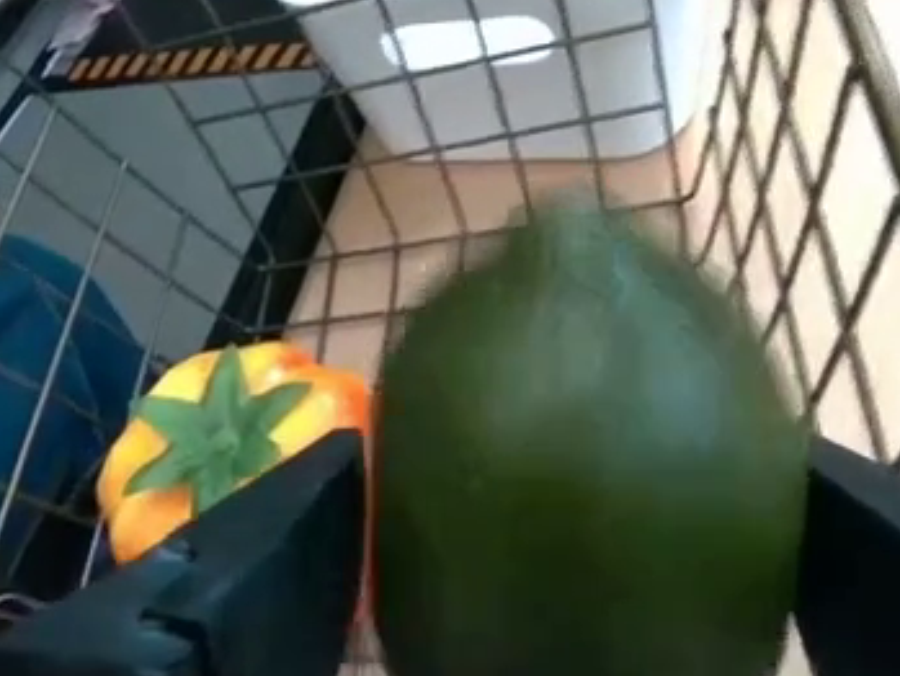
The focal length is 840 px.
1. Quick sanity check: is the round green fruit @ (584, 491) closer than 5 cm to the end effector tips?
yes
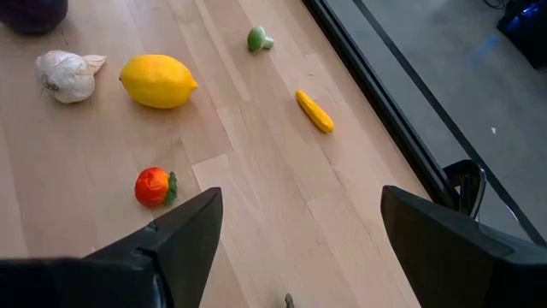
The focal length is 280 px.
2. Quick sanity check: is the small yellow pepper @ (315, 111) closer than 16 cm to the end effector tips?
no
